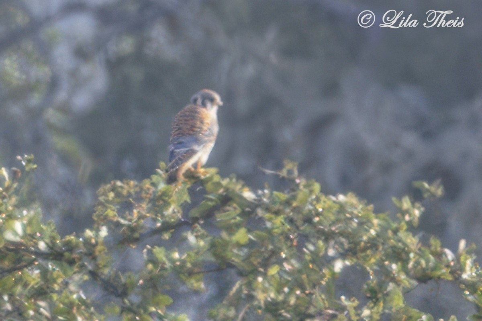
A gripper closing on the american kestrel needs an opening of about 0.3 feet.
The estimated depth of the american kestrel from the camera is 5.2 feet.
